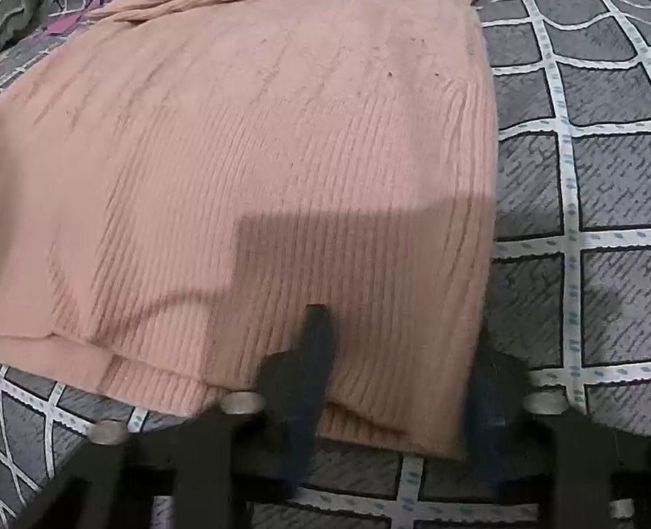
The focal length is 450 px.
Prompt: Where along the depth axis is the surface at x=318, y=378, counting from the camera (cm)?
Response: Approximately 9.7cm.

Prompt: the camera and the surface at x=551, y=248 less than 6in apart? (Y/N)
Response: Y.

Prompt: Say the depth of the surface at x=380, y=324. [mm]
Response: Approximately 114mm.

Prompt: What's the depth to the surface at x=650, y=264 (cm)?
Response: Approximately 10.3cm.

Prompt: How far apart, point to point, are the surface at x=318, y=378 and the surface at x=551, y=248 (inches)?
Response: Approximately 2.9in.

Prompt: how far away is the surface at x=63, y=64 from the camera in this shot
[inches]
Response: Approximately 9.7in.

